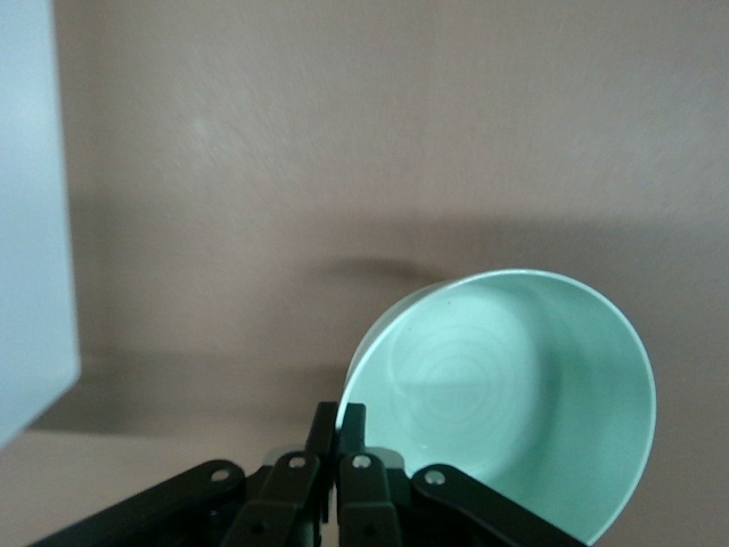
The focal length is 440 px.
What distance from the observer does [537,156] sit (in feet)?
0.657

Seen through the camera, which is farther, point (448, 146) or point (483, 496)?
point (448, 146)

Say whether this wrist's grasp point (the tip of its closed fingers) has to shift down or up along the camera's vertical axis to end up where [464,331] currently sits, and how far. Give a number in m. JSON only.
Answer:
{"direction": "up", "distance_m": 0.040}

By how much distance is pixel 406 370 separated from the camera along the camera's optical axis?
0.187 m

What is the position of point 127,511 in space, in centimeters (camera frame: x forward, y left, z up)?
(9.6, 5.3, -5.1)

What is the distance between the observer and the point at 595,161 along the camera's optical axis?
0.201m

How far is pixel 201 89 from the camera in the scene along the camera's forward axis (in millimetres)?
194

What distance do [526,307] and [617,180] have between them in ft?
0.263

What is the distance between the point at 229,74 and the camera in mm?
192

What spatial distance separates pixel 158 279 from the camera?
211 mm

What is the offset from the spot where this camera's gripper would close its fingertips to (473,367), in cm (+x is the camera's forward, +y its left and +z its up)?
(2.5, -5.5, 2.4)

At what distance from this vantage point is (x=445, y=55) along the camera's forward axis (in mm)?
191

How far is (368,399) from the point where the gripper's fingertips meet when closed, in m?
0.025

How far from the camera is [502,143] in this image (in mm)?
199

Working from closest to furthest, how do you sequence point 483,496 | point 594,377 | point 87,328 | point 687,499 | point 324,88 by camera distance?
point 483,496 < point 594,377 < point 324,88 < point 87,328 < point 687,499

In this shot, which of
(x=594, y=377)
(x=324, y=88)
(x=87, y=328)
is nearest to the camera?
(x=594, y=377)

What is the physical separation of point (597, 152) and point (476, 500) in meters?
0.167

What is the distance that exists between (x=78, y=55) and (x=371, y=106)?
0.129 metres

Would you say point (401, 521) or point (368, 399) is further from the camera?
point (368, 399)

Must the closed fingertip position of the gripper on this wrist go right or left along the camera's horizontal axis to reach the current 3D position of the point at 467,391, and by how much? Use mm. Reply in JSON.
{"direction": "right", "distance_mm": 53}

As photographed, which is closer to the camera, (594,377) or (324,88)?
(594,377)

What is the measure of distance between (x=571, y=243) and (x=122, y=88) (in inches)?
8.51

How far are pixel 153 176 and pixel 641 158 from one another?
8.83 inches

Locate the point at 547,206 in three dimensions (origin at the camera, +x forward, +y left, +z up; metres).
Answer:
(0.205, -0.083, 0.033)

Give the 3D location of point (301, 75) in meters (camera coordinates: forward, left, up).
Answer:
(0.193, 0.029, 0.089)

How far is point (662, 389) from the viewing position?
225 millimetres

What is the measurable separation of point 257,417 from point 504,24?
218 mm
